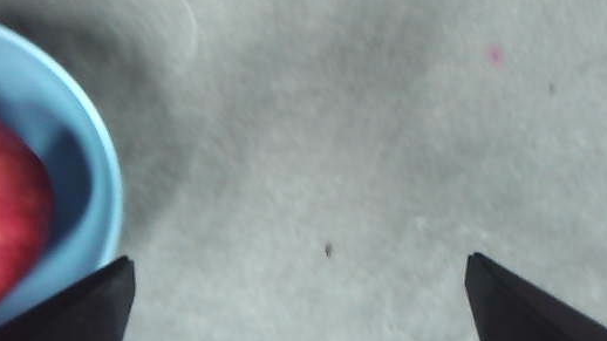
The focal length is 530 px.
The left/right gap between the gripper fingers and the bowl at (94, 181) measures 3.1 inches to the left.
In camera coordinates, the bowl at (94, 181) has a depth of 7.9 inches.
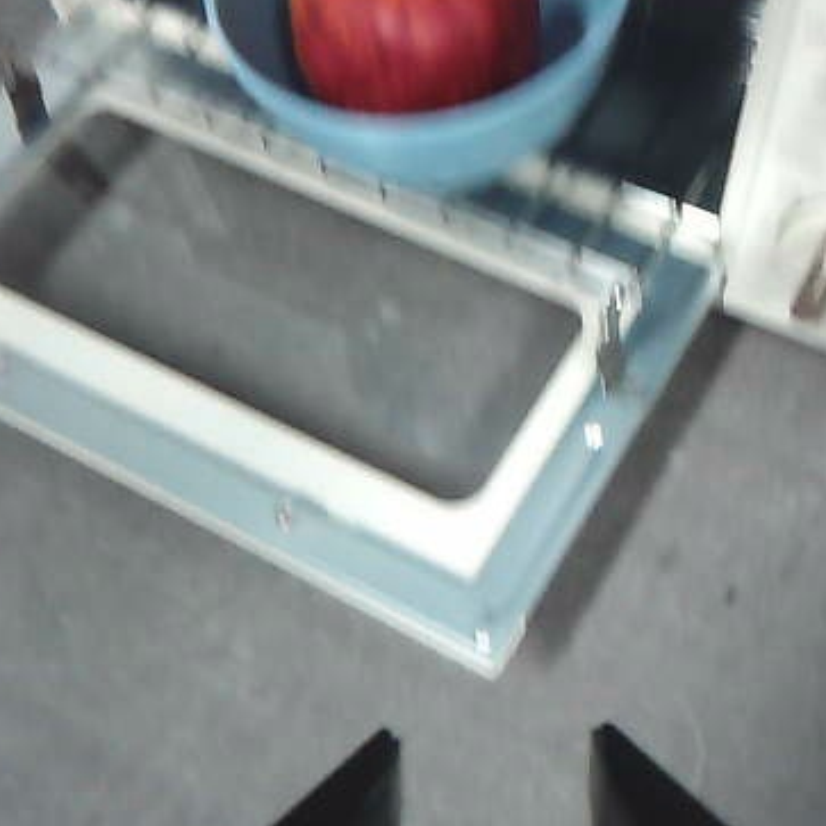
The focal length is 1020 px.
The left/right gap between the gripper fingers and the apple at (410, 32) measures 0.9 inches to the left.
In camera coordinates, the bowl at (506, 130) has a depth of 11.0 inches.
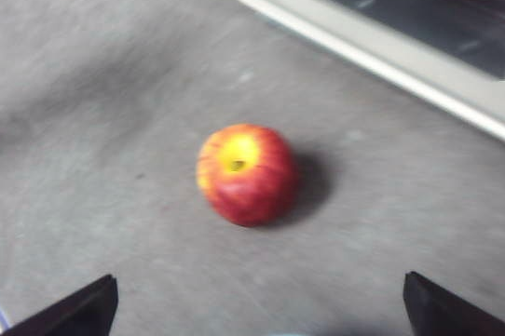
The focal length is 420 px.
The left/right gap between the gripper fingers and the apple at (246, 175) measures 0.4 inches to the left.
In camera coordinates, the apple at (246, 175) has a depth of 11.0 inches.
